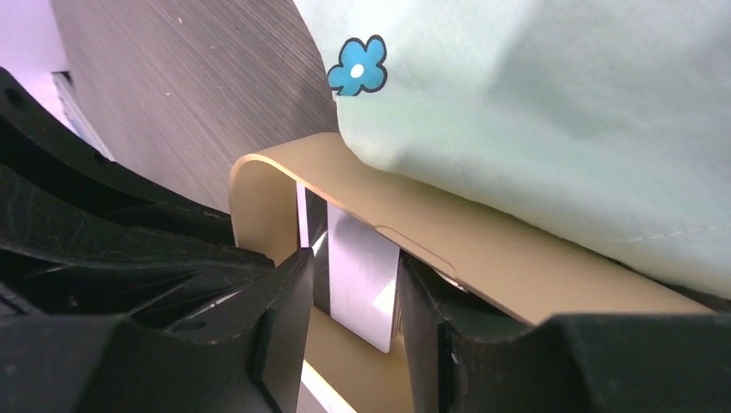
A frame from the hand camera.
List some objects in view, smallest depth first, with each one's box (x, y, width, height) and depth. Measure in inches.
- light green fabric bag: [295, 0, 436, 299]; 3.4 in
- tan plastic container: [230, 133, 480, 280]; 3.6 in

